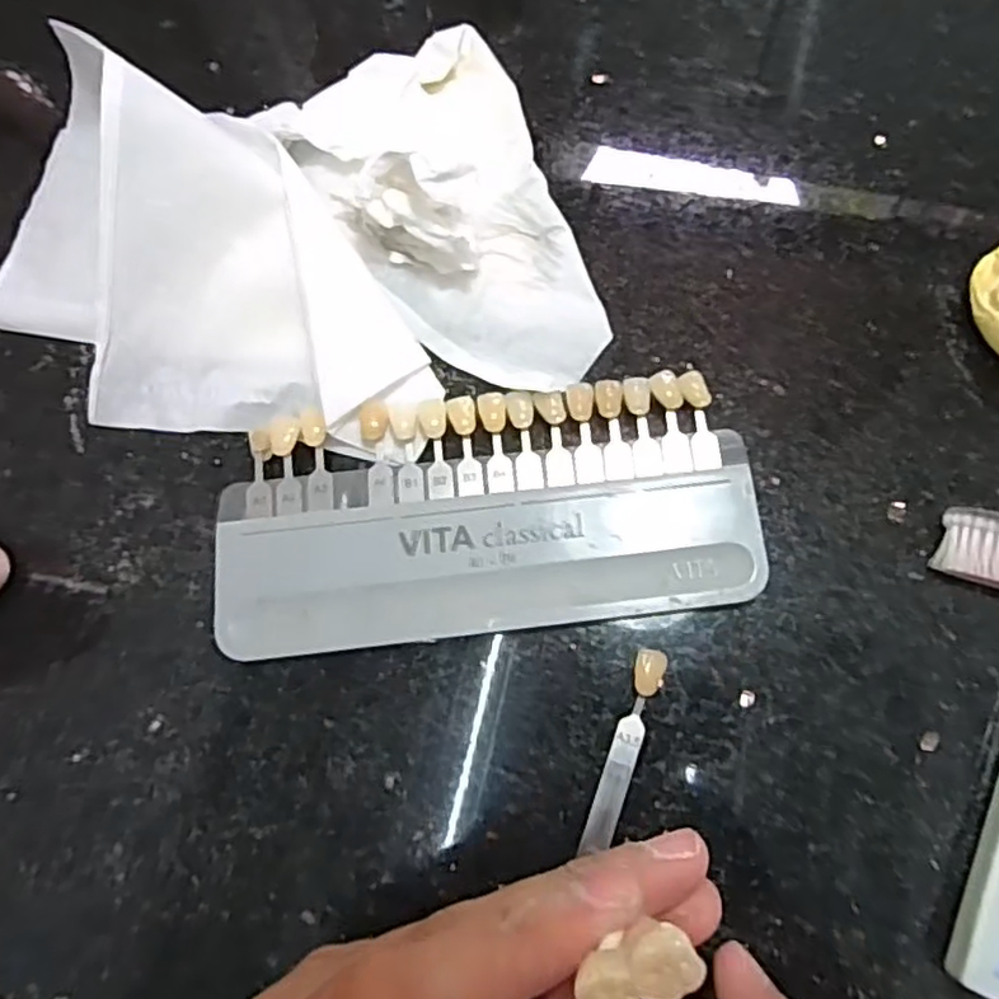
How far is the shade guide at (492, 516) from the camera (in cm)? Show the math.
Opposite edges: (215, 547), (754, 485)
Actual size ≈ 15.2 cm
Apparent size = √((754 − 215)² + (547 − 485)²) = 543 px
Focal length ≈ 790 px
Depth = focal length × actual size / apparent size = 790 × 15.2 / 543 = 22.1 cm
